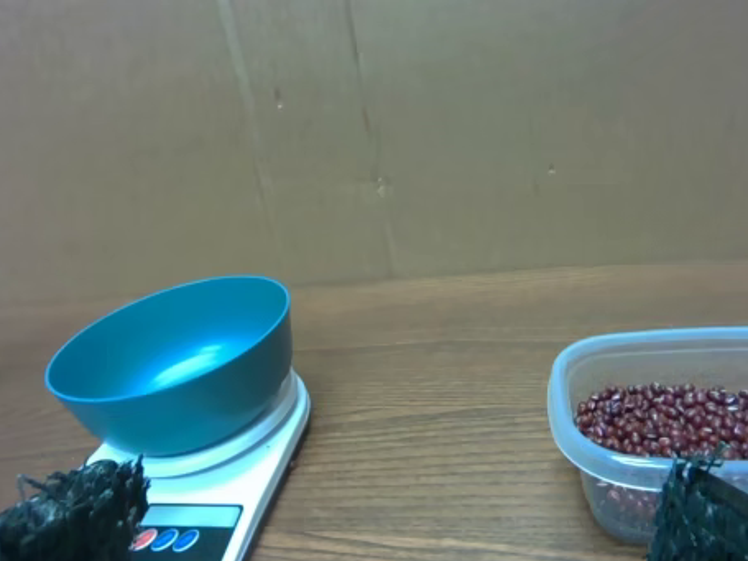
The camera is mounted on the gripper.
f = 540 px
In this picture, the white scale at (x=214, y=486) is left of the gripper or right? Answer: left
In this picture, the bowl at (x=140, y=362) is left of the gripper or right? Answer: left
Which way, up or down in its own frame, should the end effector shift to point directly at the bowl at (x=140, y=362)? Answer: down
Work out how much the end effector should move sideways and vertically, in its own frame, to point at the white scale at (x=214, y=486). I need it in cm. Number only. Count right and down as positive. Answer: [-12.3, 18.2]
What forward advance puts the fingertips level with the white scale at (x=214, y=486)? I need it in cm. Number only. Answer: 18.6
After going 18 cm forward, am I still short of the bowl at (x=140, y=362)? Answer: Yes.
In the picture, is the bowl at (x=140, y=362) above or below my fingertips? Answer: Above.
